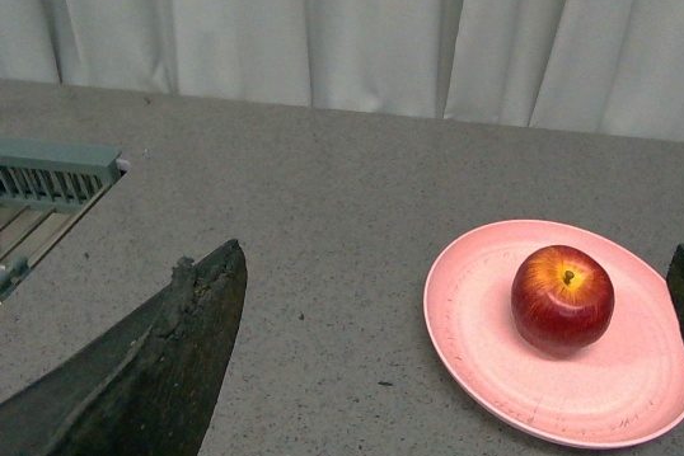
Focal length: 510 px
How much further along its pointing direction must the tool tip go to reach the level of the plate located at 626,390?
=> approx. 17.2cm
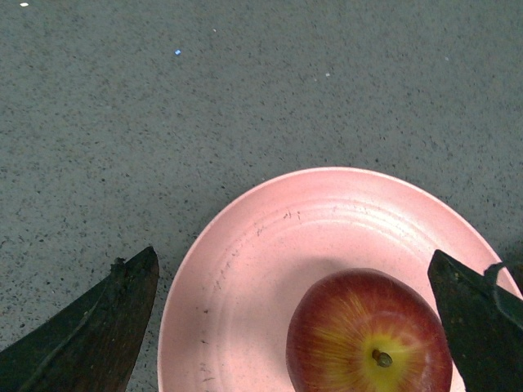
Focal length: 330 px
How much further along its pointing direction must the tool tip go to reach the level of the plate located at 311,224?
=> approx. 11.4cm
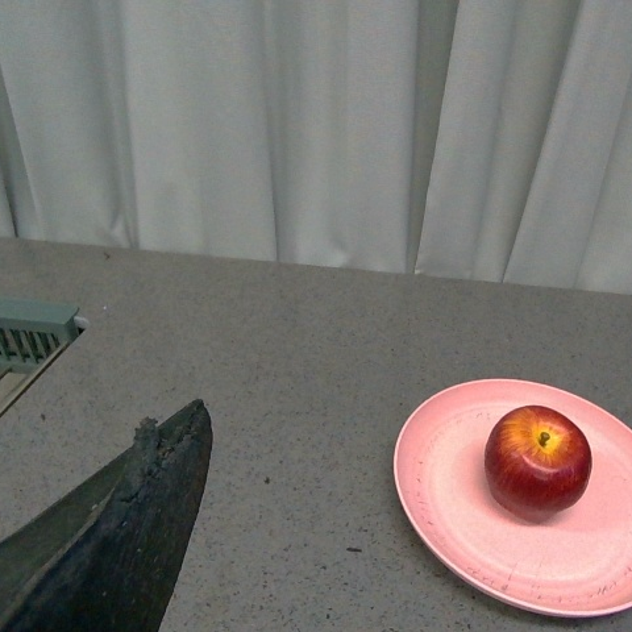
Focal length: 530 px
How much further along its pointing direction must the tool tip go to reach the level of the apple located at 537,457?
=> approx. 20.4cm
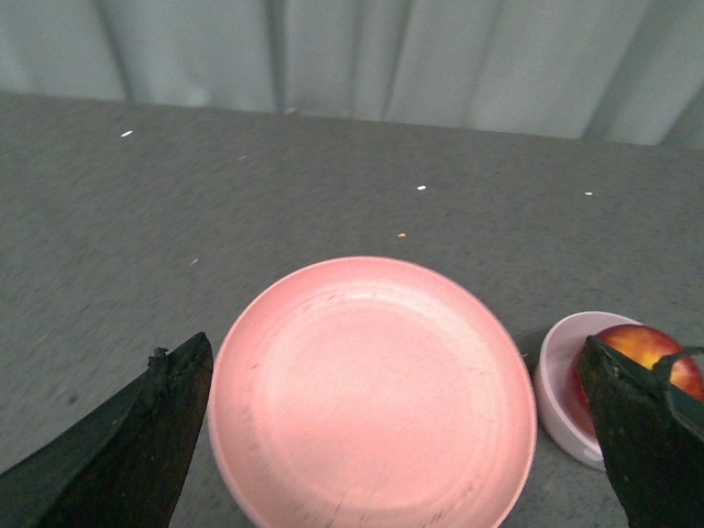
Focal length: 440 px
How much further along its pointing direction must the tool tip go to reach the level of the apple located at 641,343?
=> approx. 15.2cm
